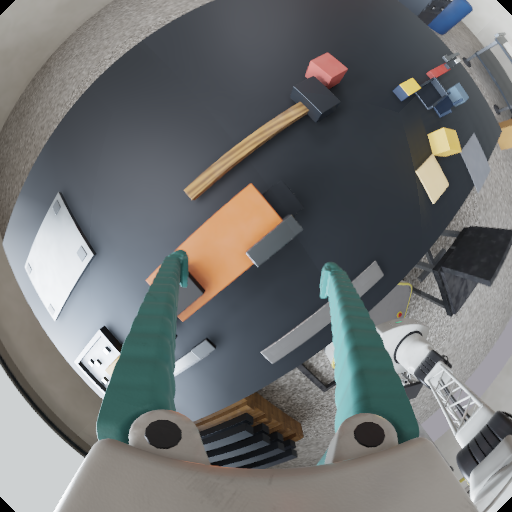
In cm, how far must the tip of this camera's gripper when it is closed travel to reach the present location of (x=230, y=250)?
14.3

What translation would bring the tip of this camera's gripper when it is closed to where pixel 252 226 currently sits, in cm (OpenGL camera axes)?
(-0.6, 8.2, -12.2)

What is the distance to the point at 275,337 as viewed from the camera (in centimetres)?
59.3

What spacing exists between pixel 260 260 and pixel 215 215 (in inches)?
5.09

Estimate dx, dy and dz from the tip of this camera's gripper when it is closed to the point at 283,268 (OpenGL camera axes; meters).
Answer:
(0.074, -0.010, -0.258)

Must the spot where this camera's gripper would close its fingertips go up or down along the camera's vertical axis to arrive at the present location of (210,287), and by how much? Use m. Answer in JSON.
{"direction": "down", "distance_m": 0.045}

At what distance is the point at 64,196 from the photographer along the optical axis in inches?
20.41

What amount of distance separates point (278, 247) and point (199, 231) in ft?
0.542

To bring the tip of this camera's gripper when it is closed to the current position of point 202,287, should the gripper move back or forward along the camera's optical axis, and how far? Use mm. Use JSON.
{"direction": "forward", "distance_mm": 139}

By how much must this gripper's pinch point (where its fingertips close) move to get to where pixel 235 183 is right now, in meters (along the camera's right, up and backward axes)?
(-0.052, 0.211, -0.223)

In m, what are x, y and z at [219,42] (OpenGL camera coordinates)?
(-0.122, 0.714, -0.443)

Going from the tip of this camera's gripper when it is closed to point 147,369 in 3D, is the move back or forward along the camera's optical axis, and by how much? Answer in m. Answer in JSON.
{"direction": "back", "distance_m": 0.240}

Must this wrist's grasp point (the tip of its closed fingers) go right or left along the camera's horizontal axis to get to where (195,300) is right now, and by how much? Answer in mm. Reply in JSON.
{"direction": "left", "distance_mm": 126}

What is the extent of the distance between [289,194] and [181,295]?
1.042ft

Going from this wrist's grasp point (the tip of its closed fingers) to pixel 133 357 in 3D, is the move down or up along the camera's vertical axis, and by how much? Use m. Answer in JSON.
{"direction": "down", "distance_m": 0.017}

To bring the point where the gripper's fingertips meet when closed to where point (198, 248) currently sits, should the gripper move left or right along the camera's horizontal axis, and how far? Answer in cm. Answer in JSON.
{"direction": "left", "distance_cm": 11.9}

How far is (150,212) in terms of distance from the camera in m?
0.535

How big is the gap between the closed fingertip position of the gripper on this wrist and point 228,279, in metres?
0.152

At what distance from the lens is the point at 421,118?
480mm

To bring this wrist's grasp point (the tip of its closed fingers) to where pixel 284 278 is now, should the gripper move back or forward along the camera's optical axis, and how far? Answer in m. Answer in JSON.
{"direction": "forward", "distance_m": 0.263}
